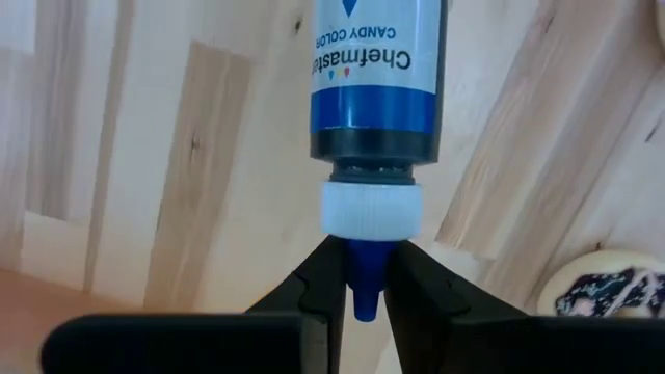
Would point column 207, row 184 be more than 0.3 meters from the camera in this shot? Nope.
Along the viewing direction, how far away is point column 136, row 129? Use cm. 20.7 centimeters.
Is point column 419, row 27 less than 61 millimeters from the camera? Nope.
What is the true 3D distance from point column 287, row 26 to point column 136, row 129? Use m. 0.112 meters.
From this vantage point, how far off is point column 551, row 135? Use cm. 19.8 centimeters.
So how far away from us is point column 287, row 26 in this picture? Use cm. 18.8 centimeters.
